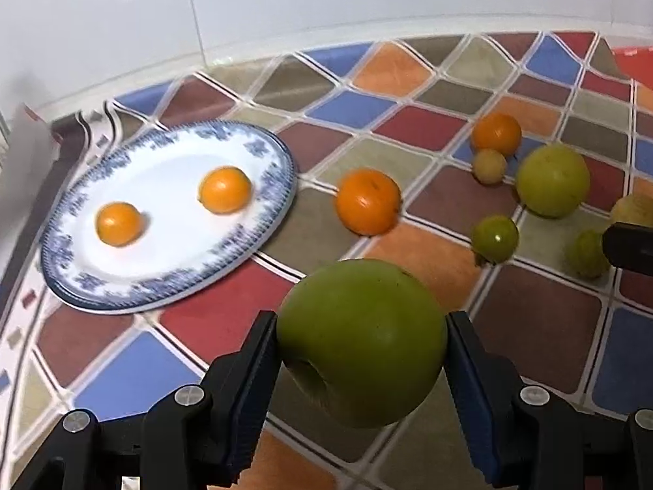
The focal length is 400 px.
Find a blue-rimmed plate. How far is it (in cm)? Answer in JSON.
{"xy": [262, 146], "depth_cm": 32.2}
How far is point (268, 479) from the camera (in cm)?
14.5
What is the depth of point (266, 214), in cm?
25.7
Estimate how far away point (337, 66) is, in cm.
40.9
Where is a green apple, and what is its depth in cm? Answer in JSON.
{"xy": [363, 341], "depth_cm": 8.7}
